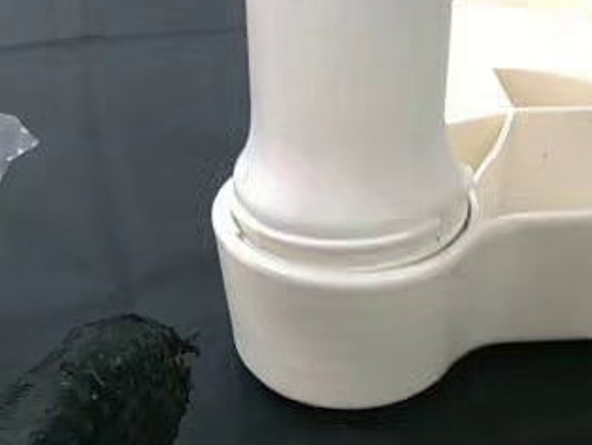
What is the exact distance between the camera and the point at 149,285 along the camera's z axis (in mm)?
194

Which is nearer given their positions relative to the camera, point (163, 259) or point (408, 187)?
point (408, 187)

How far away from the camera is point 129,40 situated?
1.127ft

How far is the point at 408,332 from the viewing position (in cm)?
15.1

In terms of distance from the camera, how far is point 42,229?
0.713 feet

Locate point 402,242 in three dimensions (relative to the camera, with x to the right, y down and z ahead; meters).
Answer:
(0.020, 0.004, 0.144)

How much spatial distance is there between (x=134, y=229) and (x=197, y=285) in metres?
0.03

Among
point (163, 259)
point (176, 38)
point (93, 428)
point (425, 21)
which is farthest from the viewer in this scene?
point (176, 38)

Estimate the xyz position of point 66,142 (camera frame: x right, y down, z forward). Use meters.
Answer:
(-0.075, -0.026, 0.260)

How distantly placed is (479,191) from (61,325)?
3.98 inches

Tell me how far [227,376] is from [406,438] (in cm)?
4.1

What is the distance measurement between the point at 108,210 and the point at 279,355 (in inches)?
3.60

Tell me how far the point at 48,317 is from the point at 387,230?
8.9 cm

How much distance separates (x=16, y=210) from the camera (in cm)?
22.6

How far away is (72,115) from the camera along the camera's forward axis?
10.91 inches

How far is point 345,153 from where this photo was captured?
13.7 centimetres

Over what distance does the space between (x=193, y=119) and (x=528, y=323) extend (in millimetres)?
151

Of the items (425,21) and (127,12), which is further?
(127,12)

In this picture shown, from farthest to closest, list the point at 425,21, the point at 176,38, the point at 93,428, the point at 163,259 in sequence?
the point at 176,38
the point at 163,259
the point at 425,21
the point at 93,428

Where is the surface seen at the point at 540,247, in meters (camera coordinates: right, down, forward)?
(0.051, 0.005, 0.155)

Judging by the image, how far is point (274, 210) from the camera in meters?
0.15

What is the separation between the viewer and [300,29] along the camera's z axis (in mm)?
127
